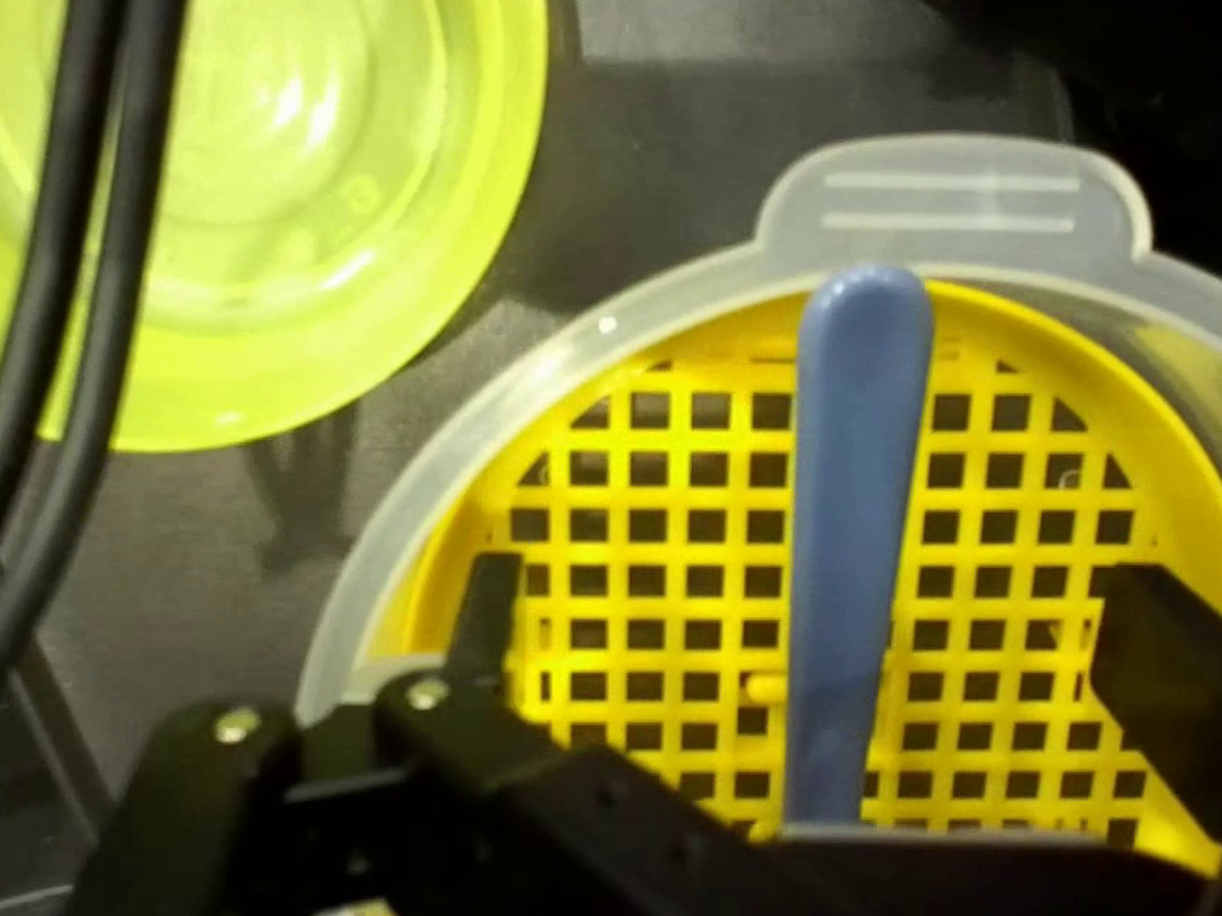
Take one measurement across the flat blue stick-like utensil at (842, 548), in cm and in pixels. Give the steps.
Physical span ≈ 1.6 cm
Edges: (792, 544), (900, 553)
Span in pixels = √((900 - 792)² + (553 - 544)²) = 108 px
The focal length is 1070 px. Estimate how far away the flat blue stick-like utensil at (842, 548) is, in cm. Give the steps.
Distance from the camera = focal length · physical span / span in pixels = 1070 · 1.6 / 108 = 15.9 cm
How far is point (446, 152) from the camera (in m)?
0.193
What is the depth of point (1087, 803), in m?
0.213
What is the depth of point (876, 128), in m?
0.201
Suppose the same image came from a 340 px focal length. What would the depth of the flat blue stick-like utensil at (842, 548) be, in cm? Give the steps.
Distance from the camera = focal length · physical span / span in pixels = 340 · 1.6 / 108 = 5.0 cm
